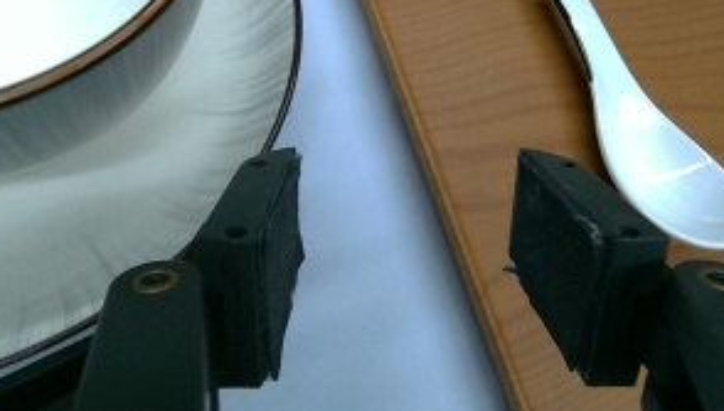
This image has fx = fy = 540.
Point column 390, row 407 to point column 380, row 20, how far? Report lengths in centimetres. Format: JSON
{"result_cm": 11.9}

Work out how far point column 277, row 399 is from the camera's viewpoint. Report lengths in centimetres. Format: JSON
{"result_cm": 13.6}

Estimate depth: point column 685, row 291. Report lengths in centimetres. Format: JSON
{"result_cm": 6.9}

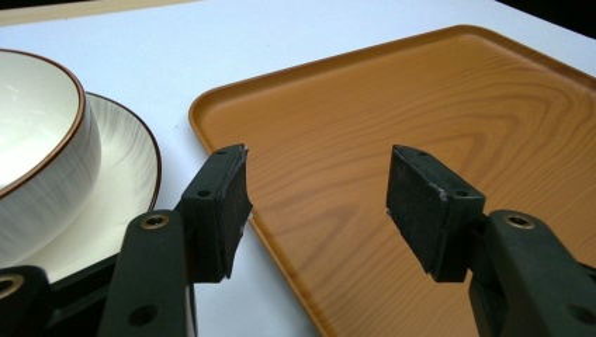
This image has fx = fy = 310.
Point column 314, row 162 to point column 305, row 232, how far? Report lengths in centimetres. Format: JSON
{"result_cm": 5.6}

Work out how far point column 52, row 174 is from the camera's viewpoint. Report lengths in centimetres. Format: JSON
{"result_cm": 11.1}

Estimate depth: point column 314, row 162. Report lengths in centimetres. Format: JSON
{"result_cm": 21.1}

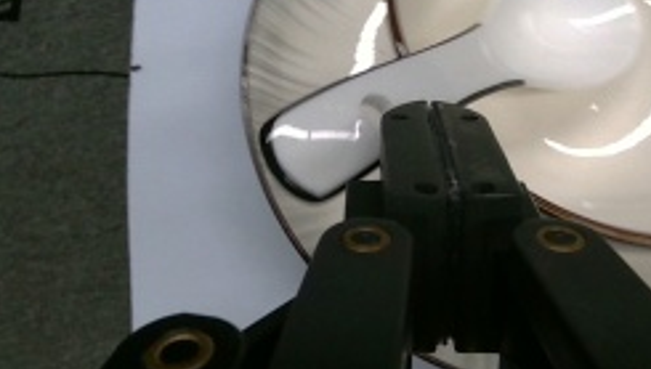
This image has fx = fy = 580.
Point column 243, row 184 to point column 200, row 168, how far? Report lengths in centimetres. Format: JSON
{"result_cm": 1.6}

Work out how far point column 83, row 120 is from the camera's viewpoint. Report lengths in centimetres. Format: JSON
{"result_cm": 94.6}

Estimate depth: point column 46, row 269. Report lengths in centimetres. Format: JSON
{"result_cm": 90.2}

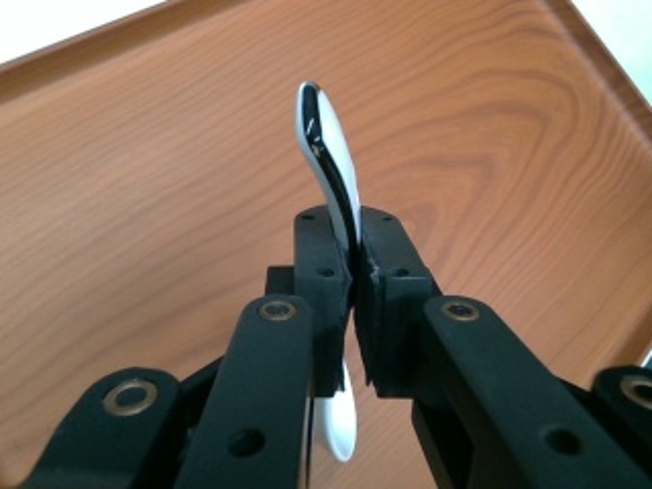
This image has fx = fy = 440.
Point column 200, row 90 to point column 11, row 249, how far? Report lengths in centimetres. Format: JSON
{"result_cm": 9.6}

Work out how far point column 137, row 208 is from the camera's viewpoint. Report lengths in centimetres. Format: JSON
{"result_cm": 16.8}

Estimate depth: point column 11, row 249. Report lengths in centimetres. Format: JSON
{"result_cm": 15.0}

